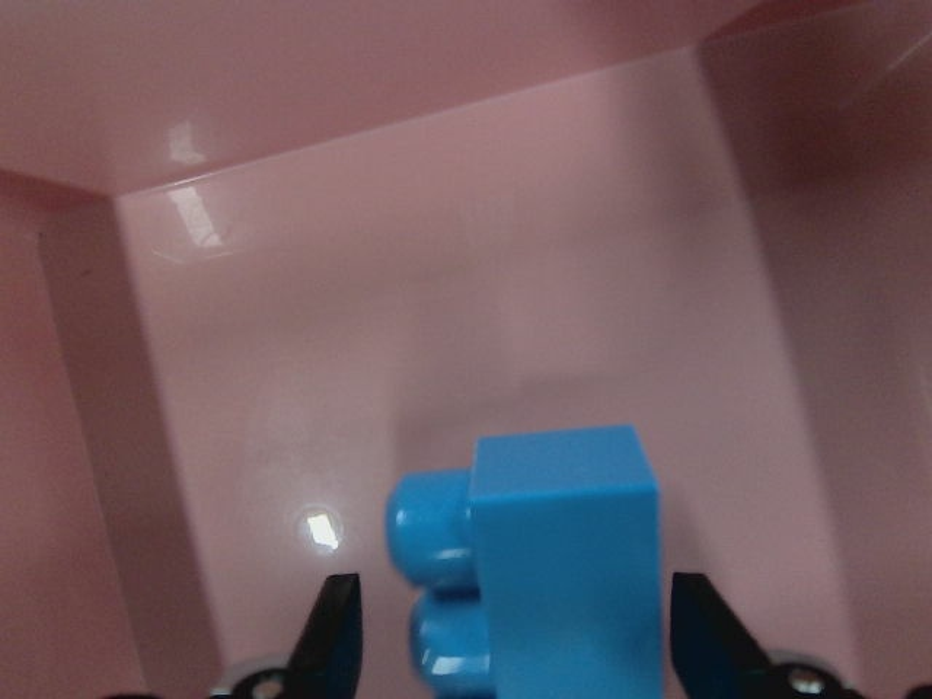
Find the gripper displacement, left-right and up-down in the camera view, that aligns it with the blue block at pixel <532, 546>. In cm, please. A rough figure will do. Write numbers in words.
right zero centimetres and up two centimetres

